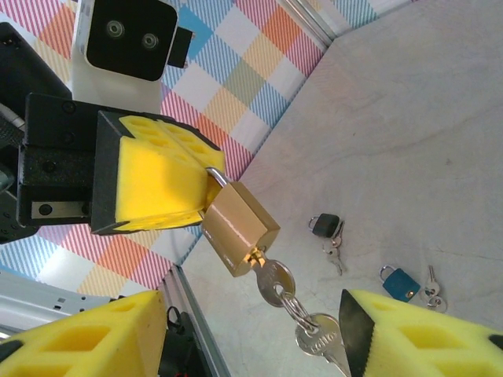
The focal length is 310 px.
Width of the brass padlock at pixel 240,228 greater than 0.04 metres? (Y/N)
N
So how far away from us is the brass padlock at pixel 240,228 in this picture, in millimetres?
That's 101 millimetres.
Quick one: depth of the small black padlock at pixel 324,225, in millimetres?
Roughly 404 millimetres from the viewpoint.
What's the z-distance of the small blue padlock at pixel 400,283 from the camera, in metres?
About 0.280 metres.
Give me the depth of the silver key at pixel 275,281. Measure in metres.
Depth: 0.099 metres.
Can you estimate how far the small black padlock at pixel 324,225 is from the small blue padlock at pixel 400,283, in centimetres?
13.6 centimetres or so.
